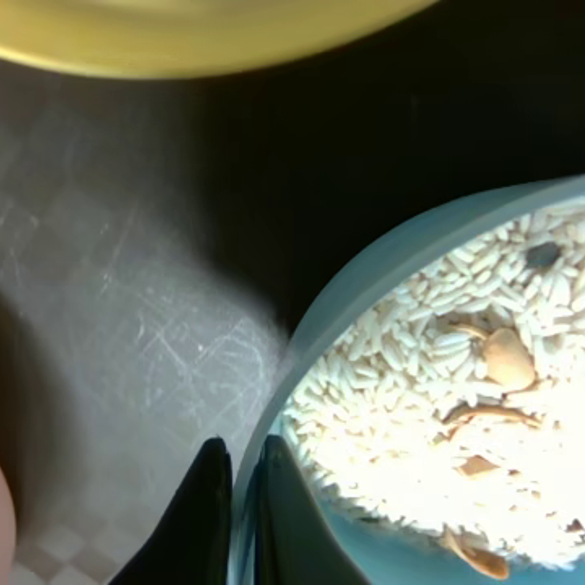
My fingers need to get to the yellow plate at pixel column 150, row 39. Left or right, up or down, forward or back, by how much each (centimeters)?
Left by 1.6 cm, up by 7.3 cm, forward by 3.6 cm.
